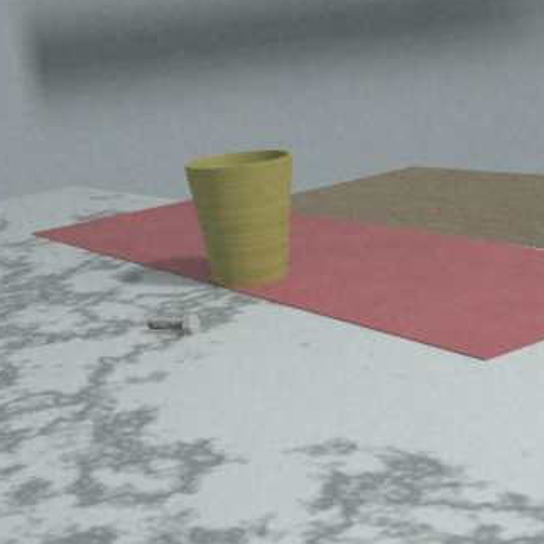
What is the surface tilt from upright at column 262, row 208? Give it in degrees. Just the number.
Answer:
8
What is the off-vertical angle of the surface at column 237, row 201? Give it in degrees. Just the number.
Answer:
8
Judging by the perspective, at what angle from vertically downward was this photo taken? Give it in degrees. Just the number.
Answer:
77
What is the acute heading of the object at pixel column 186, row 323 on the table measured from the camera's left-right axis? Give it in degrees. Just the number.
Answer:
25
